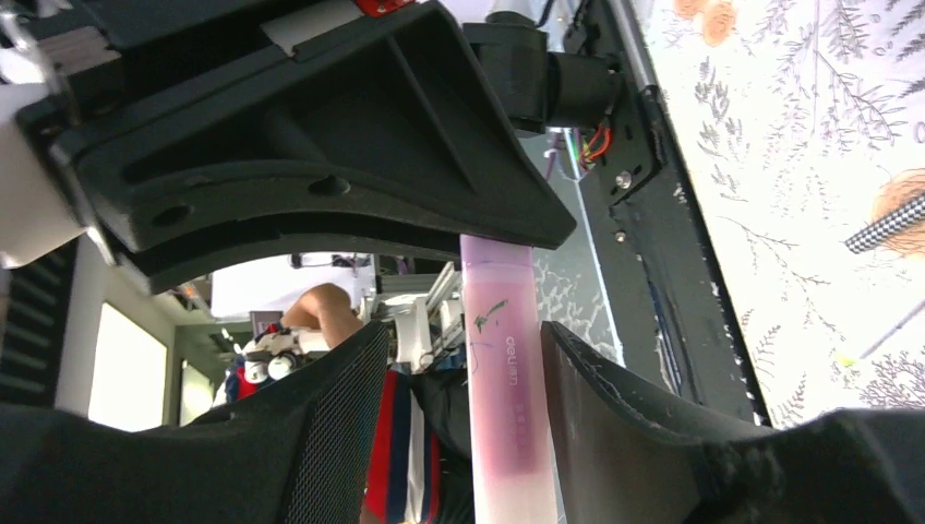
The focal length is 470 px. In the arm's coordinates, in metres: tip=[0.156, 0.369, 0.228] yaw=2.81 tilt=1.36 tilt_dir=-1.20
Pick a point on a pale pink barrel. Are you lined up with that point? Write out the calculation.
Pale pink barrel: at (504, 381)
Going straight down, the gripper lands at: (922, 298)
Offset right in the image ≈ 0.018 m (measured in the arm's xy plane; from this camera angle, the point appears left of the landing spot)
Offset up in the image ≈ -0.014 m
Image right, in the arm's axes = (cos(yaw), sin(yaw)) = (cos(2.81), sin(2.81)) = (-0.946, 0.326)
Image up, in the arm's axes = (-sin(yaw), cos(yaw)) = (-0.326, -0.946)
Move = offset right × image right + offset up × image up = 0.018 × (-0.946, 0.326) + (-0.014) × (-0.326, -0.946) = (-0.012, 0.019) m
New position = tip + move = (0.156, 0.369) + (-0.012, 0.019) = (0.144, 0.388) m
Distance to move = √((-0.012)² + 0.019²) = 0.022 m
Lined up (within 0.02 m)? 0.022 ≥ 0.02, so no
